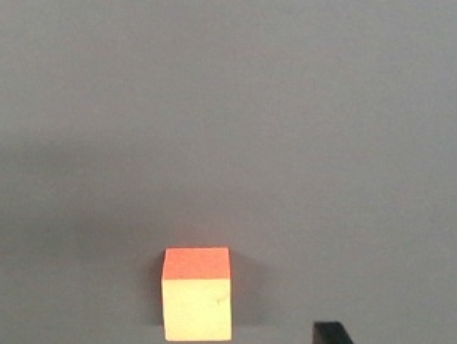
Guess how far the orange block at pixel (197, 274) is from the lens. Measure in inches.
The camera is 20 inches from the orange block at pixel (197, 274).
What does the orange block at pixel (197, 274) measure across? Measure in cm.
My estimate is 6 centimetres.
